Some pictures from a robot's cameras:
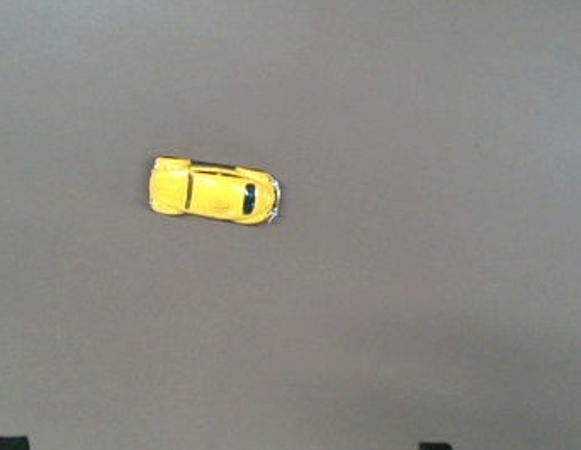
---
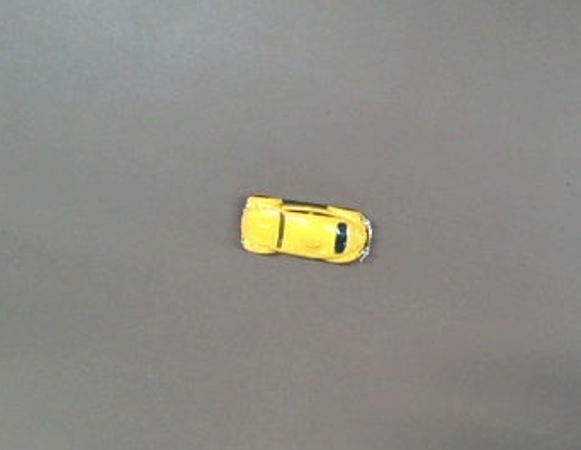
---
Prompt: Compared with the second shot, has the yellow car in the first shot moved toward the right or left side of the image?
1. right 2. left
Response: 2

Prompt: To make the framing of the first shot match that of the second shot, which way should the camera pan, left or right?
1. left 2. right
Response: 1

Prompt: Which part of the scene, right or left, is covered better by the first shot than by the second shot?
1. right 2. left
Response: 1

